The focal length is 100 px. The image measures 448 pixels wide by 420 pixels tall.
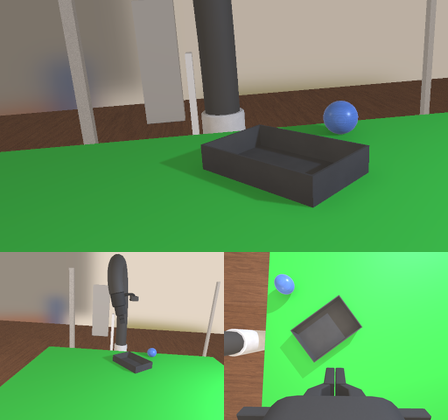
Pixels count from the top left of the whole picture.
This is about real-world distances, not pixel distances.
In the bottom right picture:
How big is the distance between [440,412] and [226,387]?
1779 millimetres

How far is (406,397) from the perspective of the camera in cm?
34.8

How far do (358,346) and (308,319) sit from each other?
0.191 m

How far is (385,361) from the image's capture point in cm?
34.7

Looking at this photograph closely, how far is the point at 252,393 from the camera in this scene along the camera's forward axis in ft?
3.627

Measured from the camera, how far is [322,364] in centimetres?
34.4

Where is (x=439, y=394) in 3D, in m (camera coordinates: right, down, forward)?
(0.365, 0.207, 0.350)

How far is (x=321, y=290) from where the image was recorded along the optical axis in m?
0.342

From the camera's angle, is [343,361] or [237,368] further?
[237,368]

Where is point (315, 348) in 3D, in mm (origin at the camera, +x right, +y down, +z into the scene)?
(-71, 44, 340)

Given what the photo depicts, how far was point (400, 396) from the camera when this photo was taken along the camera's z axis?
0.348 metres

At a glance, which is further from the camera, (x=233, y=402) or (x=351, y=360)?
(x=233, y=402)

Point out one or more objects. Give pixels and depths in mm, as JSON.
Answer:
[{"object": "tray", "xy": [326, 328], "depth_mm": 340}, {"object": "ball", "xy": [284, 284], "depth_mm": 289}]

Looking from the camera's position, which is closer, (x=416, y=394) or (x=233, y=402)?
(x=416, y=394)

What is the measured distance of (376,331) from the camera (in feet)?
1.133

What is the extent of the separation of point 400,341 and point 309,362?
0.322m

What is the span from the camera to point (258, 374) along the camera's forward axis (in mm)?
1105

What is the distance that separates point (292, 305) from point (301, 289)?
61 millimetres
